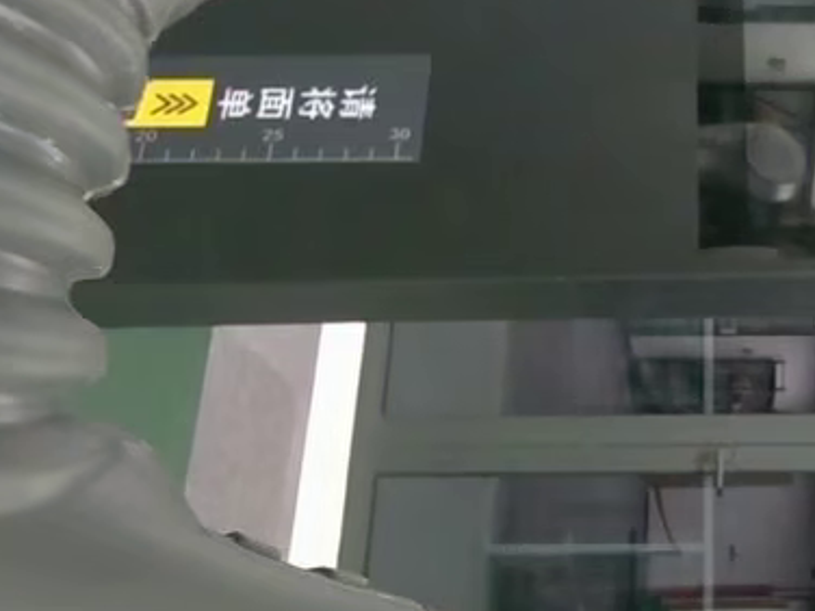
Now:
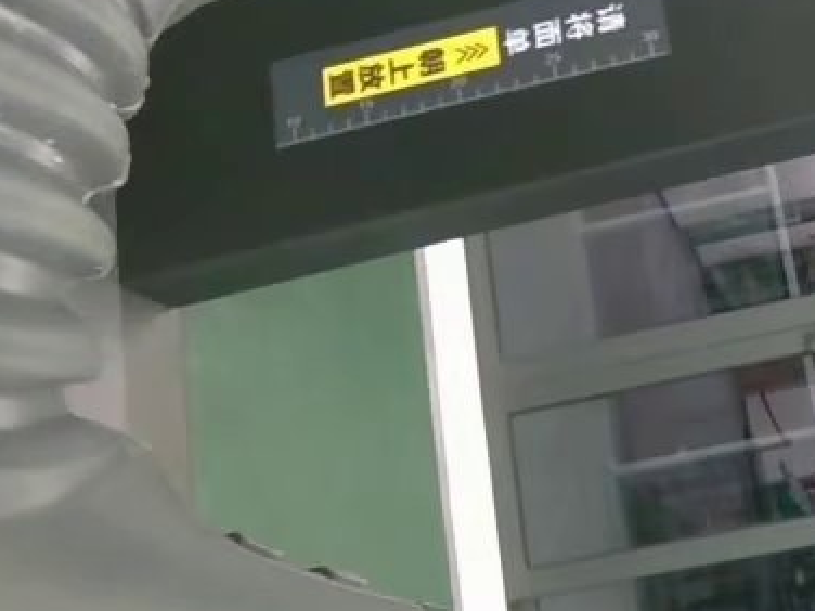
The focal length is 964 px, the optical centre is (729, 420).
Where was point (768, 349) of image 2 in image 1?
[668, 462]
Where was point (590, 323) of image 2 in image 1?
[496, 395]
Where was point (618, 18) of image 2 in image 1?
[367, 105]
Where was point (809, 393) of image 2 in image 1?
[703, 510]
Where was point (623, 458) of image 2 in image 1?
[500, 538]
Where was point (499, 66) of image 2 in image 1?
[205, 128]
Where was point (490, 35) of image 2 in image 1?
[206, 89]
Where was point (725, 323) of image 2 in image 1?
[632, 426]
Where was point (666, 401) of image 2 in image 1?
[549, 492]
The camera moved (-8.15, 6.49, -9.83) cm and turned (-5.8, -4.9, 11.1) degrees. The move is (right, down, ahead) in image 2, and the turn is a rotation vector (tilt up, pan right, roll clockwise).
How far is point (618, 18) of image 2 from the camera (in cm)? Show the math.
Match in image 1: (367, 105)
Lens distortion: small
With the camera's turn undone = (367, 105) rotated by (5.8, 4.9, -11.1) degrees = (384, 75)
Parallax in x = 384 - 618 = -234 px
Pixels from centre = 384 - 729 = -345 px
Depth = (focal length * move right - pixels from centre * move ahead) / parallax = (964 * (-8.15) - (-345) * (-9.83)) / (-234) = (-7856.6 - 3391.35) / (-234) = -11247.95 / (-234) = 48.1 cm
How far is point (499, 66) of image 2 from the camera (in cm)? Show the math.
Match in image 1: (205, 128)
Lens distortion: small
With the camera's turn undone = (205, 128) rotated by (5.8, 4.9, -11.1) degrees = (239, 133)
Parallax in x = 239 - 499 = -260 px
Pixels from centre = 239 - 729 = -490 px
Depth = (focal length * move right - pixels from centre * move ahead) / parallax = (964 * (-8.15) - (-490) * (-9.83)) / (-260) = (-7856.6 - 4816.7) / (-260) = -12673.3 / (-260) = 48.7 cm
